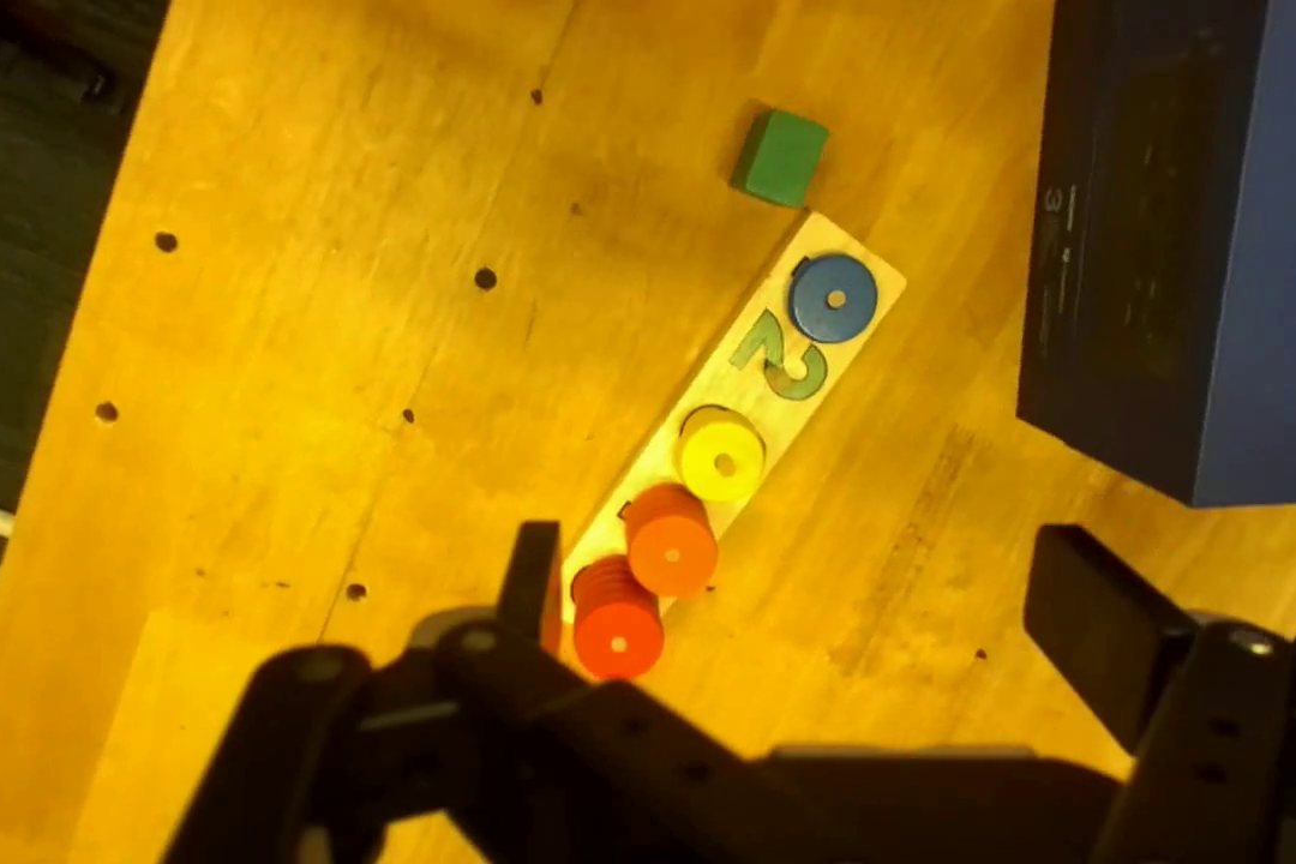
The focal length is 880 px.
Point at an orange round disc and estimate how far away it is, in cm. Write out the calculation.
Pixel: (671, 541)
Edges: (656, 486), (683, 594)
Span in the image = √((683 - 656)² + (594 - 486)²) = 111 px
True span ≈ 4.8 cm
Depth = focal length · true span / span in the image = 880 · 4.8 / 111 = 38.1 cm
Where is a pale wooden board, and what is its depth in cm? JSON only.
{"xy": [724, 385], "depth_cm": 38.5}
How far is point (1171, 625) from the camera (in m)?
0.125
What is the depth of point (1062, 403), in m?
0.366
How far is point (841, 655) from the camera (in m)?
0.441
